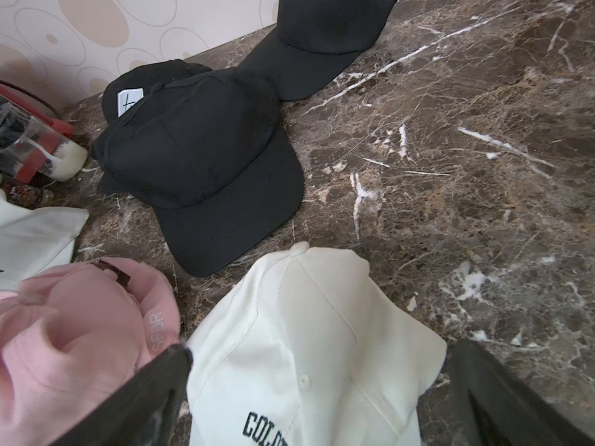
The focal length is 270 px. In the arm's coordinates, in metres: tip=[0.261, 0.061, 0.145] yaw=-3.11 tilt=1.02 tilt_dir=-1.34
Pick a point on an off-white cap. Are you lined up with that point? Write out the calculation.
Off-white cap: at (316, 365)
Going straight down, the gripper lands at: (369, 363)
Gap right in the picture ≈ -0.025 m
Gap up in the picture ≈ -0.001 m
Picture right, in the arm's axes = (cos(yaw), sin(yaw)) = (cos(-3.11), sin(-3.11)) = (-1.000, -0.032)
Picture up, in the arm's axes = (-sin(yaw), cos(yaw)) = (0.032, -1.000)
Move = gap right × picture right + gap up × picture up = -0.025 × (-1.000, -0.032) + (-0.001) × (0.032, -1.000) = (0.025, 0.002) m
Target = tip + move = (0.261, 0.061) + (0.025, 0.002) = (0.286, 0.063) m
Distance to move = √(0.025² + 0.002²) = 0.025 m
Lined up (within 0.02 m)? 0.025 ≥ 0.02, so no
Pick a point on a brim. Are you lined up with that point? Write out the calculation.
Brim: at (210, 231)
Going straight down, the gripper lands at: (369, 363)
Gap right in the picture ≈ -0.162 m
Gap up in the picture ≈ 0.114 m
Picture right, in the arm's axes = (cos(yaw), sin(yaw)) = (cos(-3.11), sin(-3.11)) = (-1.000, -0.032)
Picture up, in the arm's axes = (-sin(yaw), cos(yaw)) = (0.032, -1.000)
Move = gap right × picture right + gap up × picture up = -0.162 × (-1.000, -0.032) + 0.114 × (0.032, -1.000) = (0.166, -0.109) m
Target = tip + move = (0.261, 0.061) + (0.166, -0.109) = (0.427, -0.048) m
Distance to move = √(0.166² + (-0.109)²) = 0.199 m
Lined up (within 0.02 m)? 0.199 ≥ 0.02, so no
